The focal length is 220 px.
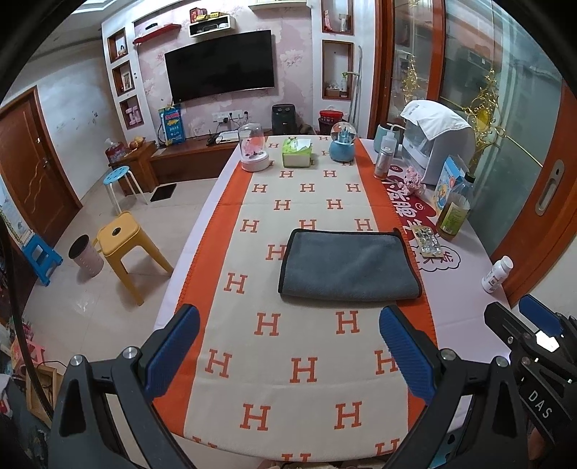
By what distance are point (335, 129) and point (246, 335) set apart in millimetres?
725

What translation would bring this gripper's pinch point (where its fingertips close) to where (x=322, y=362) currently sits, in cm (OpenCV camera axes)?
(6.0, 16.7, 20.9)

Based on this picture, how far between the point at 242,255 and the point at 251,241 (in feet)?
0.153

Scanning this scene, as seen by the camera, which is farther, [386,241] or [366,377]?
[386,241]

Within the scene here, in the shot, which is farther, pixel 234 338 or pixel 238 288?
pixel 238 288

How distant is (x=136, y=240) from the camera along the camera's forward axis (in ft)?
3.481

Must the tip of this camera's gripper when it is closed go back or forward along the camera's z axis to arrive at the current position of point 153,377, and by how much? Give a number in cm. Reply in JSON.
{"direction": "back", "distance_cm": 6.9}

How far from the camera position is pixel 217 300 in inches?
16.83

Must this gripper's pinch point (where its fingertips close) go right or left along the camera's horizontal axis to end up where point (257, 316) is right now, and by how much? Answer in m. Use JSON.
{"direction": "left", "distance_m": 0.056}

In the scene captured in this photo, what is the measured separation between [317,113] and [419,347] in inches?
88.75

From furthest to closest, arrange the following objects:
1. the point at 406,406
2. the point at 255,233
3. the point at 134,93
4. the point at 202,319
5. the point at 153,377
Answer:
the point at 134,93
the point at 255,233
the point at 202,319
the point at 406,406
the point at 153,377

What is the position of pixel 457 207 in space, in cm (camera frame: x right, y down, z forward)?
(43.4, -9.4, 43.9)

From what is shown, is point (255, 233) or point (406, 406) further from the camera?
point (255, 233)

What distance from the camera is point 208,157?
6.413 feet

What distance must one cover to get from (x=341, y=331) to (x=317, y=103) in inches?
82.19

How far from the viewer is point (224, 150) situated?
1.899 metres

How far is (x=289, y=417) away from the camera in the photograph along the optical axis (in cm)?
27.5

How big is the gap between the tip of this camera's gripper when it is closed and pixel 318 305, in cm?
30.2

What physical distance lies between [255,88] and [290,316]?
84.02 inches

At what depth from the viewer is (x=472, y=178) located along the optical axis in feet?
1.256

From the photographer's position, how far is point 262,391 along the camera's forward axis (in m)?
0.307

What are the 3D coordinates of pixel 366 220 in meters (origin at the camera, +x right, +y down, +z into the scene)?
(0.213, -0.065, 0.571)

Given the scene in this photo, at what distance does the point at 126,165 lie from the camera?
1.815 metres

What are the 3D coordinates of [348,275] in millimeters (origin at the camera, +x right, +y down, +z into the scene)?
(124, 63, 431)

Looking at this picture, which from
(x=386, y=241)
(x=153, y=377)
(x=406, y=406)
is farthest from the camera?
(x=386, y=241)

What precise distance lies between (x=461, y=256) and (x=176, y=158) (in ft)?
7.803

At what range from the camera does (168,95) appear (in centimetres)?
173.5
